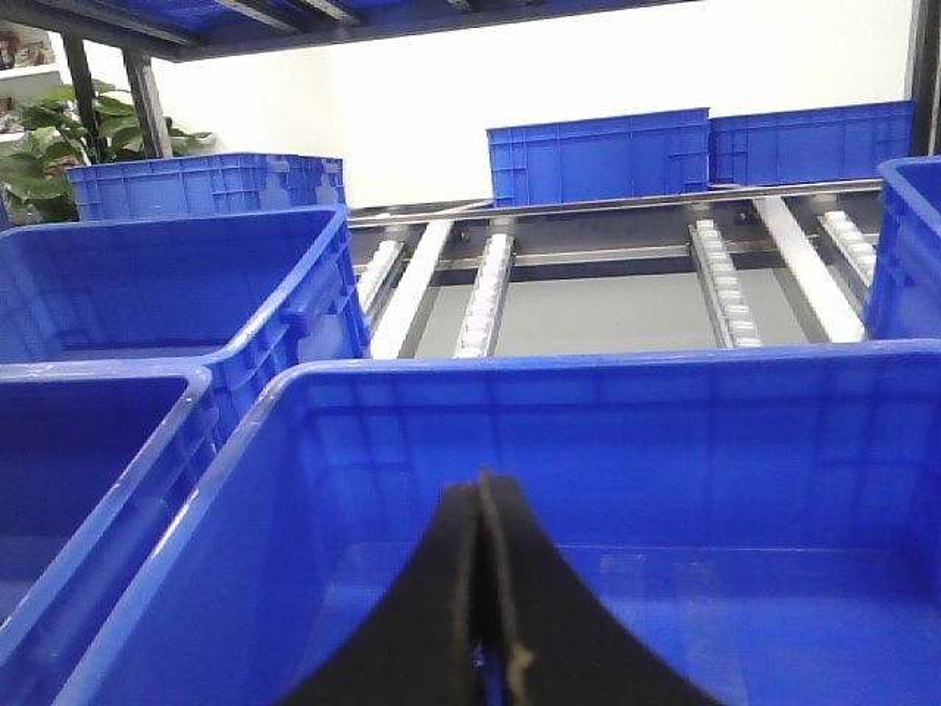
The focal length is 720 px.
the blue crate located at <743, 499> lateral side relative to the gripper = right
the blue crate located at <743, 499> ahead of fingertips along the gripper's pointing direction (m) = 0.322
